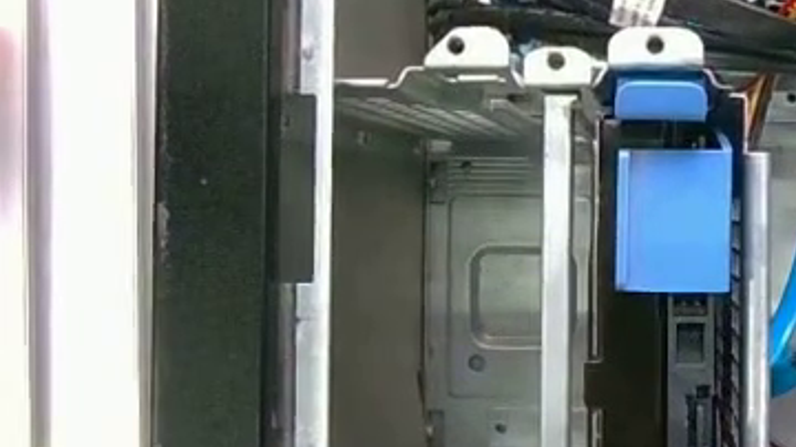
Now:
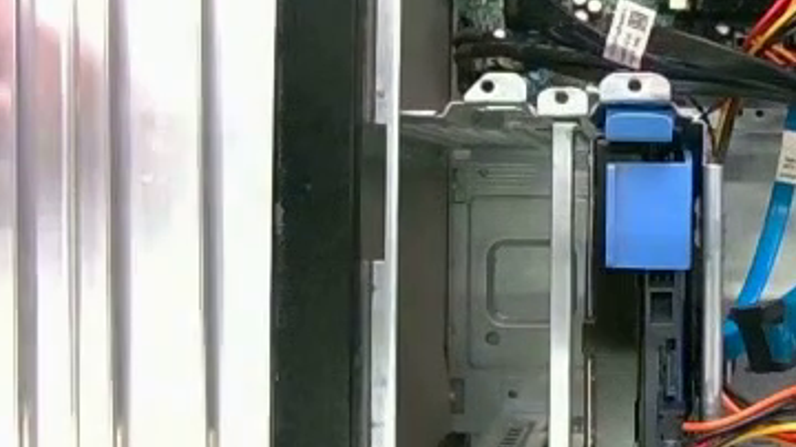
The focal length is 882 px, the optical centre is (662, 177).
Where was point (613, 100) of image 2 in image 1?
[626, 65]
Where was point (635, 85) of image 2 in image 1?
[656, 44]
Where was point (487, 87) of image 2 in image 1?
[456, 47]
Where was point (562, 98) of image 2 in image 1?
[557, 62]
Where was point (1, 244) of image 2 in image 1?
out of view
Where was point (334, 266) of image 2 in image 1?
[240, 291]
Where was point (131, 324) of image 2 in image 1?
[53, 345]
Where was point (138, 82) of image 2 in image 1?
[61, 62]
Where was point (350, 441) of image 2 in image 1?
out of view
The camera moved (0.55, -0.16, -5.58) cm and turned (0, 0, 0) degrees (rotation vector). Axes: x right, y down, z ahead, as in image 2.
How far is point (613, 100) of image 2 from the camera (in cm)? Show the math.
Match in image 1: (626, 65)
Lens distortion: small
With the camera's turn undone = (626, 65) rotated by (0, 0, 0) degrees = (626, 65)
Parallax in y = 65 - 100 = -35 px
Pixels from centre = 65 - 177 = -112 px
Depth = (focal length * move down - pixels from centre * move ahead) / parallax = (882 * (-0.16) - (-112) * (-5.58)) / (-35) = (-141.12 - 624.96) / (-35) = -766.08 / (-35) = 21.9 cm
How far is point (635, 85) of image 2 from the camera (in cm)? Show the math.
Match in image 1: (656, 44)
Lens distortion: small
With the camera's turn undone = (656, 44) rotated by (0, 0, 0) degrees = (656, 44)
Parallax in y = 44 - 85 = -41 px
Pixels from centre = 44 - 177 = -133 px
Depth = (focal length * move down - pixels from centre * move ahead) / parallax = (882 * (-0.16) - (-133) * (-5.58)) / (-41) = (-141.12 - 742.14) / (-41) = -883.26 / (-41) = 21.5 cm
